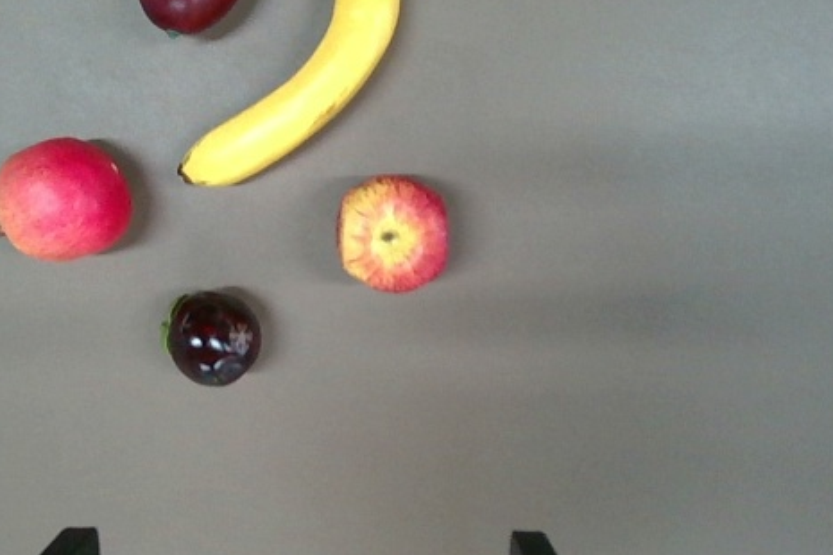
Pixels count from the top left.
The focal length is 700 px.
The direction the dark maroon fruit at (212, 337) must move sideways to be horizontally centred in the image is right.
From the camera's view, relative to the apple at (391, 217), the plain red fruit at (61, 194) is on the left.
direction to move the banana to reach the plain red fruit at (61, 194), left or right: left
The plain red fruit at (61, 194) is the target; the vertical direction the dark maroon fruit at (212, 337) needs to travel in the image is up.
The way the dark maroon fruit at (212, 337) must go, vertically in the frame, to land at the banana is up.
the on-screen vertical direction for getting the dark maroon fruit at (212, 337) to the apple is up
